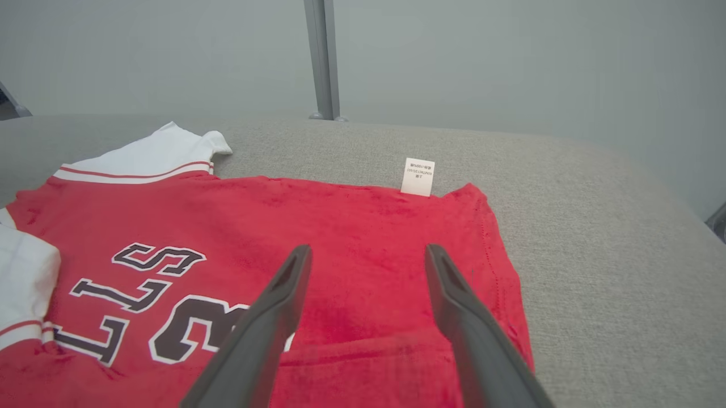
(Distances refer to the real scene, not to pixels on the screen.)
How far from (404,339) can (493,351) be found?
0.290 ft

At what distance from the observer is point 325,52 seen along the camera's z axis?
588mm

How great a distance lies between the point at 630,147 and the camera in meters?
0.574

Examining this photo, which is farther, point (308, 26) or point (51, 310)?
point (308, 26)

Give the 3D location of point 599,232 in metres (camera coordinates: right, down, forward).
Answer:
(0.197, 0.005, 0.229)

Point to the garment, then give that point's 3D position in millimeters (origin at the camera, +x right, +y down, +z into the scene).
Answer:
[341, 226], at (-18, 0, 215)

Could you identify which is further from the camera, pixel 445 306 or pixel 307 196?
pixel 307 196

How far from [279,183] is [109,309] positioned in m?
0.144

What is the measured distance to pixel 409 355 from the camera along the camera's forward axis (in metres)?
0.140

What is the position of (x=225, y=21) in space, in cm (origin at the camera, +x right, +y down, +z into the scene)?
(-29.1, -43.0, 57.3)

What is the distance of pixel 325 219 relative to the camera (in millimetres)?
221

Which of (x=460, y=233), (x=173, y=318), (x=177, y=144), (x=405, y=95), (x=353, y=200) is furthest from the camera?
(x=405, y=95)

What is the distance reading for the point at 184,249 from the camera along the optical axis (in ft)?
0.652

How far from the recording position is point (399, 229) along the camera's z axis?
8.43 inches

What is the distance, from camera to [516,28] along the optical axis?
0.482 meters

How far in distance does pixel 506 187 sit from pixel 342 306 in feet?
0.653

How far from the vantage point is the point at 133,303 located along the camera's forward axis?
170 mm
